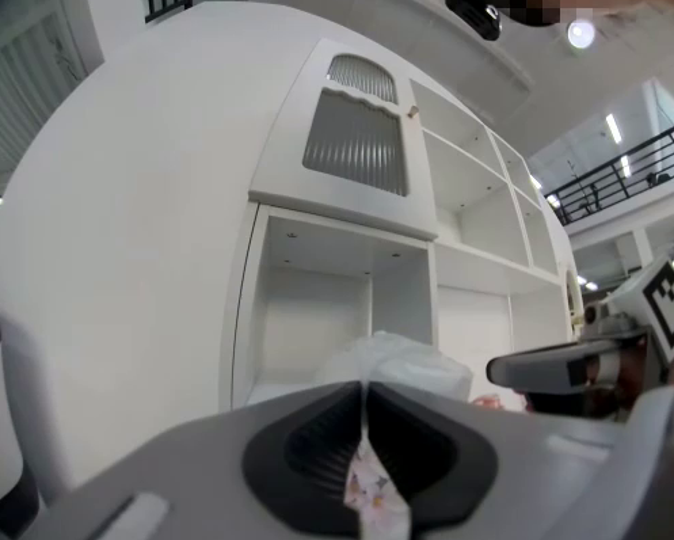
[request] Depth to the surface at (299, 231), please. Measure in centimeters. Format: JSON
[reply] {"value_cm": 30.2}
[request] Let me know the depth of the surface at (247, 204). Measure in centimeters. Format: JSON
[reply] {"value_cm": 25.9}
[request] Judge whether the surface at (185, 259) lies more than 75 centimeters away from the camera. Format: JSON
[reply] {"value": false}
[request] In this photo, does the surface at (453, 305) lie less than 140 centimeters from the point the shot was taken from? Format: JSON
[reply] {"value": true}
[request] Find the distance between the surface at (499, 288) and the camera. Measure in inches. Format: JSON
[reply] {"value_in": 23.8}
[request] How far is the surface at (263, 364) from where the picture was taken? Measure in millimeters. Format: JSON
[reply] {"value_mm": 422}
